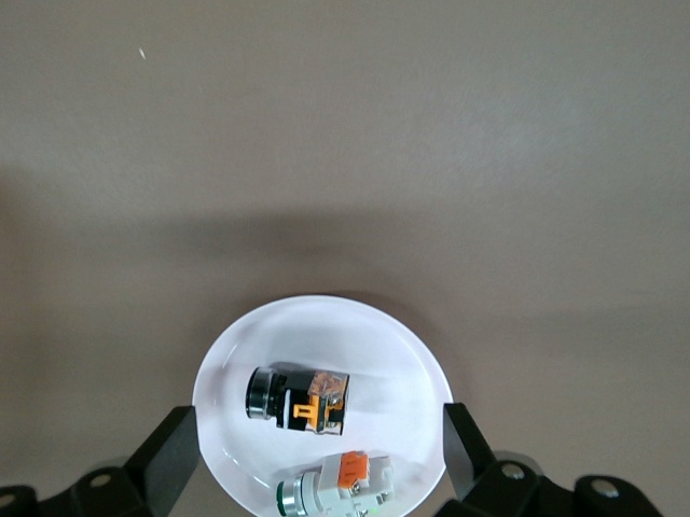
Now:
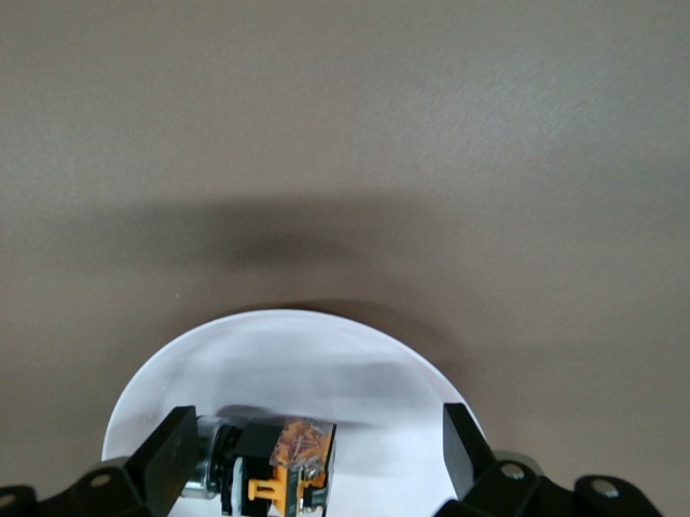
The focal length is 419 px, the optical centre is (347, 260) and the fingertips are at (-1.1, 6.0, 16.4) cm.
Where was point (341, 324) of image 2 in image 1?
[355, 307]
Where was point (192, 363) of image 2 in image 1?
[253, 332]
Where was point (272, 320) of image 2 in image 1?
[308, 303]
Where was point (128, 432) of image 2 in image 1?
[209, 377]
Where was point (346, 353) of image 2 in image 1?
[358, 327]
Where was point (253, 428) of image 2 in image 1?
[294, 375]
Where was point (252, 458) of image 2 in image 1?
[296, 390]
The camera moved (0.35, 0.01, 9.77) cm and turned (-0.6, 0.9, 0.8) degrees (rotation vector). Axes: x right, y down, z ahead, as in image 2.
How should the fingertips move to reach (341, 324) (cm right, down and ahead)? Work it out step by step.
In image 1: (355, 307)
Lens distortion: small
With the camera's turn undone = (355, 307) rotated by (0.6, -0.9, -0.8) degrees = (349, 302)
Parallax in y = 302 − 324 = -22 px
Pixels from centre = 302 − 260 = 42 px
Depth = (focal length × move down − pixels from centre × move ahead) ÷ parallax = (419 × 0.01 − 42 × 9.77) ÷ (-22) = (4.19 − 410.34) ÷ (-22) = -406.15 ÷ (-22) = 18.5 cm
Right of the camera = (x − centre x) × depth ÷ focal length = (341 − 347) × 18.5 ÷ 419 = -0.3 cm
Down from the camera = (y − centre y) × depth ÷ focal length = (324 − 260) × 18.5 ÷ 419 = 2.8 cm
From the fingertips = (right, down, depth) − fingertips = (-0.3, 2.8, 18.5) − (-1.1, 6.0, 16.4) = (0.8, -3.2, 2.1) cm
Would closing now pinch that exact spot? no
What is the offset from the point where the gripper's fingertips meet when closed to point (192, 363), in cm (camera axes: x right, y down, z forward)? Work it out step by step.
In image 1: (253, 332)
Lens distortion: small
With the camera's turn undone = (253, 332) rotated by (0.6, -0.9, -0.8) degrees = (247, 329)
Parallax in x = 247 − 192 = 55 px
Pixels from centre = 247 − 347 = -100 px
Depth = (focal length × move right − pixels from centre × move ahead) ÷ parallax = (419 × 0.35 − (-100) × 9.77) ÷ 55 = (146.65 − (-977)) ÷ 55 = 1123.65 ÷ 55 = 20.4 cm
Right of the camera = (x − centre x) × depth ÷ focal length = (192 − 347) × 20.4 ÷ 419 = -7.5 cm
Down from the camera = (y − centre y) × depth ÷ focal length = (363 − 260) × 20.4 ÷ 419 = 5.0 cm
From the fingertips = (right, down, depth) − fingertips = (-7.5, 5.0, 20.4) − (-1.1, 6.0, 16.4) = (-6.4, -1.0, 4.0) cm
Would closing now pinch that exact spot? no
